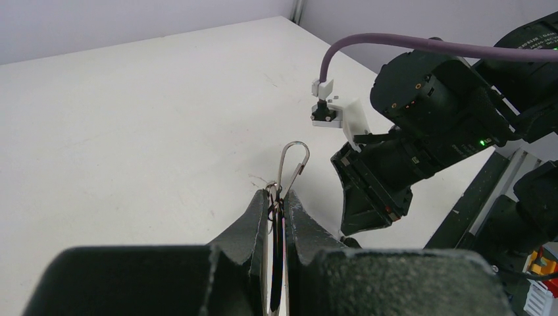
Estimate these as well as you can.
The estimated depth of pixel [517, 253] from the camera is 422 millimetres.
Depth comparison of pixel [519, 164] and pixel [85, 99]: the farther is pixel [519, 164].
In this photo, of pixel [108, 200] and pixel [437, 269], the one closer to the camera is pixel [437, 269].
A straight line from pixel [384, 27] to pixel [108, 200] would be 744 millimetres long.
